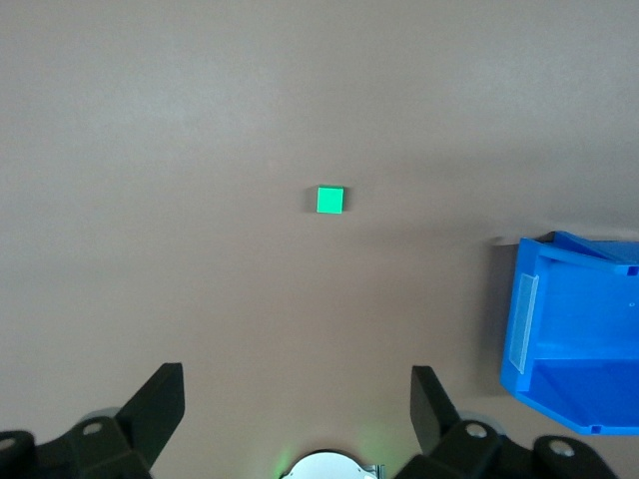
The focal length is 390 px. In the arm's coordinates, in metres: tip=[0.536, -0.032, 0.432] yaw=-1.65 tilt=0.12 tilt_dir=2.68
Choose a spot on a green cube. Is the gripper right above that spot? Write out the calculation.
Green cube: pixel (329, 195)
Spot straight below the gripper: (328, 228)
Error right in the picture ≈ 0.004 m
Error up in the picture ≈ 0.053 m
Picture right, in the arm's axes = (cos(yaw), sin(yaw)) = (cos(-1.65), sin(-1.65)) = (-0.079, -0.997)
Picture up, in the arm's axes = (-sin(yaw), cos(yaw)) = (0.997, -0.079)
Move = error right × picture right + error up × picture up = 0.004 × (-0.079, -0.997) + 0.053 × (0.997, -0.079) = (0.053, -0.008) m
Target = tip + move = (0.536, -0.032) + (0.053, -0.008) = (0.589, -0.040) m
Length of the move = √(0.053² + (-0.008)²) = 0.054 m
Lined up (within 0.02 m)? 0.054 ≥ 0.02, so no
